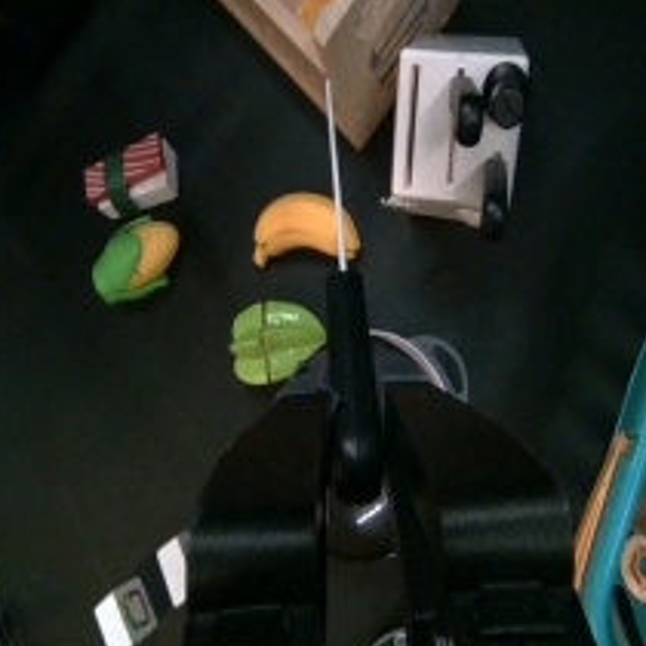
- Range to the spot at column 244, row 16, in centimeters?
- 42.5cm
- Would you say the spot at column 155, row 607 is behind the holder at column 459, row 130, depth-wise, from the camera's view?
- yes
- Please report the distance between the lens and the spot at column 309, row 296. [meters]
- 0.403m
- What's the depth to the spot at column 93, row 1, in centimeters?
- 50.8cm
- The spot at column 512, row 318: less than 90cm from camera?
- yes
